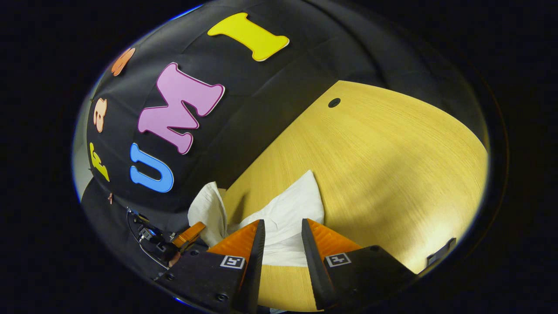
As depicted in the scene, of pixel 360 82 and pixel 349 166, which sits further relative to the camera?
pixel 360 82

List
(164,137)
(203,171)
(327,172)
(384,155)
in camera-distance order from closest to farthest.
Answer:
(384,155), (327,172), (164,137), (203,171)

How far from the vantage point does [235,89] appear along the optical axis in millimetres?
422

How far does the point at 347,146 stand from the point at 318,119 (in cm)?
20.6

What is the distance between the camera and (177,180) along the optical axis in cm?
59.5

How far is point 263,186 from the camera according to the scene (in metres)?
0.49

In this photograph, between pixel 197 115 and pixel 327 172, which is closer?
pixel 327 172

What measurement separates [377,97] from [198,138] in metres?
0.65

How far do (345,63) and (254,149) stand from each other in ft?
2.03

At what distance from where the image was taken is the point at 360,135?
11.15 inches

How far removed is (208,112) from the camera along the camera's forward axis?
44.6 cm

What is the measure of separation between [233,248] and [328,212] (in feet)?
0.70

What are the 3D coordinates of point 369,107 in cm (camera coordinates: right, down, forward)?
(24.2, -16.2, 29.9)

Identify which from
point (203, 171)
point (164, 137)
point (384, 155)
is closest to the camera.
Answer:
point (384, 155)

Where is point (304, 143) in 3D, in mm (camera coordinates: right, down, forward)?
(81, -63, 449)

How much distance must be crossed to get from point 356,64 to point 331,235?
689 millimetres

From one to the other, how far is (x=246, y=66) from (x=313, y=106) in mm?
324

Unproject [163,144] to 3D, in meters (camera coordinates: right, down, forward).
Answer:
(-0.503, -0.081, 0.448)

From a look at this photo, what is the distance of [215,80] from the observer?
0.37 metres

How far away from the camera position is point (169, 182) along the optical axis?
58.6 centimetres

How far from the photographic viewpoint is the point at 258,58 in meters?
0.36

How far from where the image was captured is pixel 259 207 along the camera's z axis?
1.448 feet
